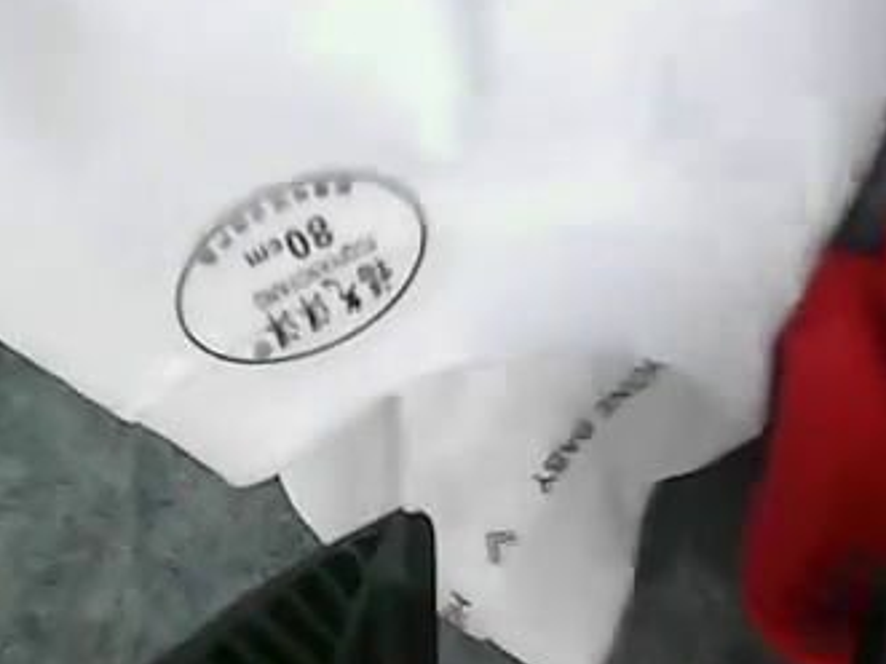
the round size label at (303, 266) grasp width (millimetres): 25
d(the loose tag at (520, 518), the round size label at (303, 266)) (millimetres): 50
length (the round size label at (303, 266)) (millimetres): 39
